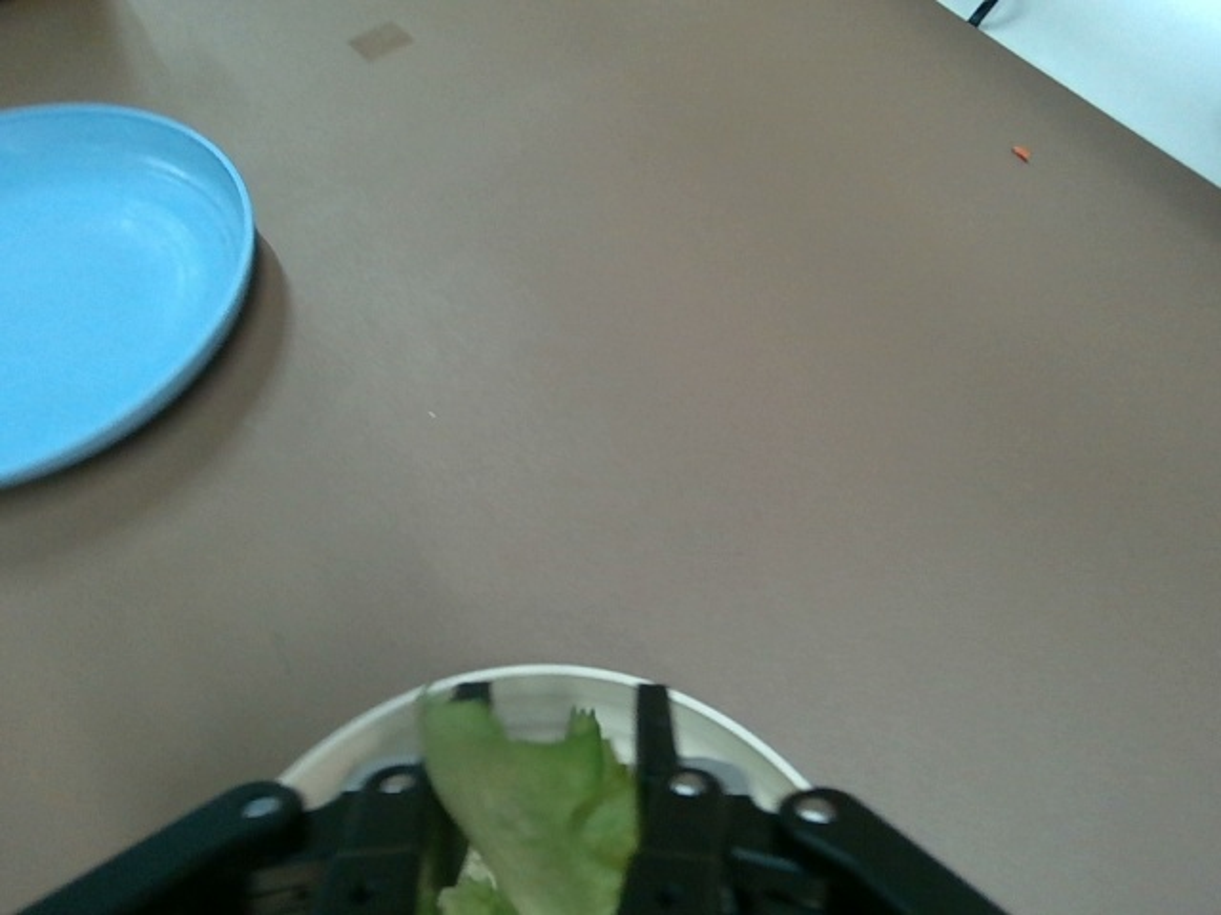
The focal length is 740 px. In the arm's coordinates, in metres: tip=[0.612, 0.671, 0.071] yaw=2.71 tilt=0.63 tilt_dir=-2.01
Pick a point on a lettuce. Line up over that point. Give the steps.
Lettuce: at (544, 811)
Going straight down, the gripper lands at: (566, 729)
Error right in the picture ≈ -0.002 m
Error up in the picture ≈ -0.019 m
Picture right, in the arm's axes = (cos(yaw), sin(yaw)) = (cos(2.71), sin(2.71)) = (-0.908, 0.418)
Picture up, in the arm's axes = (-sin(yaw), cos(yaw)) = (-0.418, -0.908)
Move = error right × picture right + error up × picture up = -0.002 × (-0.908, 0.418) + (-0.019) × (-0.418, -0.908) = (0.010, 0.016) m
Target = tip + move = (0.612, 0.671) + (0.010, 0.016) = (0.622, 0.687) m
Distance to move = √(0.010² + 0.016²) = 0.019 m
Lined up already (within 0.02 m)? 0.019 < 0.02, so yes
